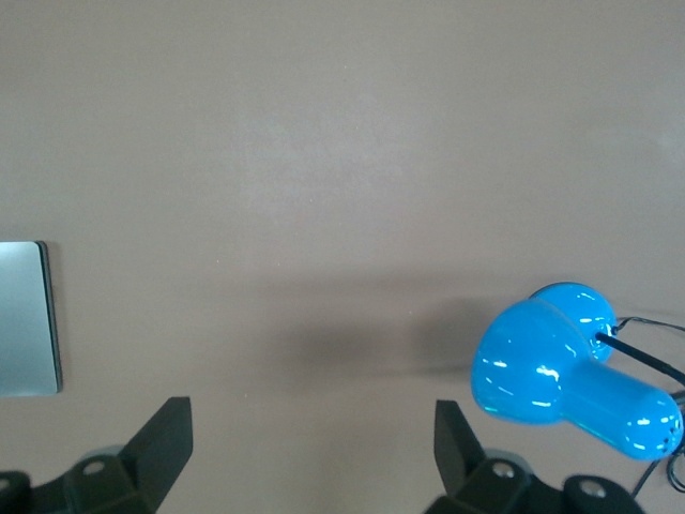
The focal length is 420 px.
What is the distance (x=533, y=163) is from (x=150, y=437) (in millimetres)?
551

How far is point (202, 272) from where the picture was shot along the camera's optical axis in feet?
1.816

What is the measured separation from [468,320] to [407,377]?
4.54 inches

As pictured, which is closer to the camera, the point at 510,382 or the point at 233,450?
the point at 510,382

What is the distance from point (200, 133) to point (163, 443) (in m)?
0.479

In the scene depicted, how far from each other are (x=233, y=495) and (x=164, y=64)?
596 millimetres

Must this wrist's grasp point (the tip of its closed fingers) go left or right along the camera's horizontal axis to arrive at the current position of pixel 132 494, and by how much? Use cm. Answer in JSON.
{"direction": "left", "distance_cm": 3.6}

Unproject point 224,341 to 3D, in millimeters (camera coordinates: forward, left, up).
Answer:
(565, 165, -113)

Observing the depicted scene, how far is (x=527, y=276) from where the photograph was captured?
22.09 inches

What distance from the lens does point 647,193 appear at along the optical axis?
0.549 meters

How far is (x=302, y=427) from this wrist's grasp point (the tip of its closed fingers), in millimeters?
458

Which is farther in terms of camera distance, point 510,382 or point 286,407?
point 286,407

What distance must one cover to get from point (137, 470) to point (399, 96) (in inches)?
20.08

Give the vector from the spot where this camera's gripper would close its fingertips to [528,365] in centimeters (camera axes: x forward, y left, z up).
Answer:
(16.6, -15.7, -2.6)

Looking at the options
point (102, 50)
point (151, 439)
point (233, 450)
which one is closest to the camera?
point (151, 439)

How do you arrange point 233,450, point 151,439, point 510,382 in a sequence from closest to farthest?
1. point 151,439
2. point 510,382
3. point 233,450

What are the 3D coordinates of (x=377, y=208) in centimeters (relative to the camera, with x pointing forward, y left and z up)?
(54.6, -4.2, 6.6)

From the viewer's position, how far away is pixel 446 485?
0.128 m

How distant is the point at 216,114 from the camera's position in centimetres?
52.9

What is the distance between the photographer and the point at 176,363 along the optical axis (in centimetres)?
56.8

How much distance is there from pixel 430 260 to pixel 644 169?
12.15 inches

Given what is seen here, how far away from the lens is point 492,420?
0.585m

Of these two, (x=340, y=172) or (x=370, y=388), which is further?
(x=370, y=388)

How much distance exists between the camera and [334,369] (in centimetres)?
57.3

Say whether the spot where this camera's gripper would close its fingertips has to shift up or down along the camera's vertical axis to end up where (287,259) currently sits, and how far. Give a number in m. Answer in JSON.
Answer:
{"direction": "up", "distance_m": 0.058}

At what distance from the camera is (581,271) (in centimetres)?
56.1

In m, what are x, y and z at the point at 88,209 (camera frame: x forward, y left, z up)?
(0.541, 0.338, 0.065)
